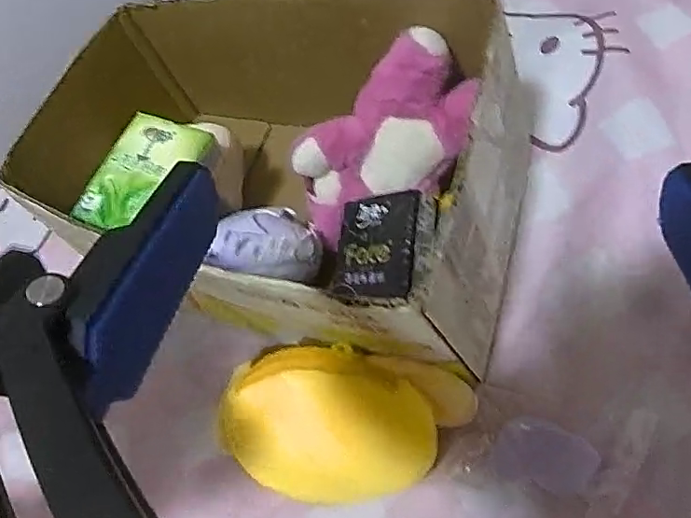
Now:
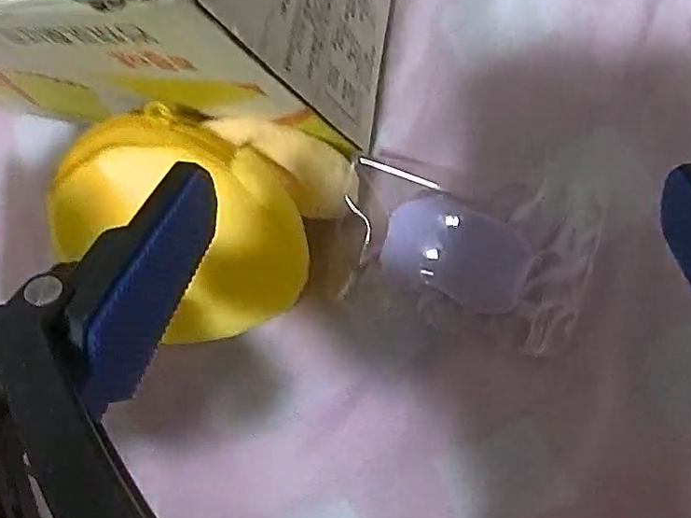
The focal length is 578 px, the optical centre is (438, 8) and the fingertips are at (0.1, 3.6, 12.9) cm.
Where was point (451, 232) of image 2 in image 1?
[541, 441]
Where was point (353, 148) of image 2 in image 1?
[476, 380]
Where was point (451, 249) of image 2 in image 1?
[540, 452]
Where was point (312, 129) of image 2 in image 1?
[453, 368]
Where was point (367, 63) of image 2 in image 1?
[490, 321]
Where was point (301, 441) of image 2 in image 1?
out of view
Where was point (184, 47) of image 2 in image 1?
[394, 326]
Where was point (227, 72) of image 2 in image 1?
[413, 339]
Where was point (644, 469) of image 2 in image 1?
out of view
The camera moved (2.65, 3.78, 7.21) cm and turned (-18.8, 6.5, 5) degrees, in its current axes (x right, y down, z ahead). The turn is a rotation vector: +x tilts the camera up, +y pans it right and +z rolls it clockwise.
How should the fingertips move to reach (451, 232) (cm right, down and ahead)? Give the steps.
Same point in image 1: (541, 441)
Lens distortion: too large to triangulate
Depth ≈ 15.5 cm
Right of the camera ≈ 0.4 cm
Down from the camera ≈ 6.3 cm
From the fingertips = (right, down, depth) − fingertips = (0.4, 6.3, 15.5) − (0.1, 3.6, 12.9) = (0.3, 2.7, 2.6) cm
If I closed now, would that point be between the fingertips? no
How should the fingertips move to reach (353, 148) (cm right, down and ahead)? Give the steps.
Same point in image 1: (476, 380)
Lens distortion: too large to triangulate
Depth ≈ 17.9 cm
Right of the camera ≈ -2.7 cm
Down from the camera ≈ 4.5 cm
From the fingertips = (right, down, depth) − fingertips = (-2.7, 4.5, 17.9) − (0.1, 3.6, 12.9) = (-2.8, 0.9, 5.0) cm
If I closed now, would that point be between the fingertips? no
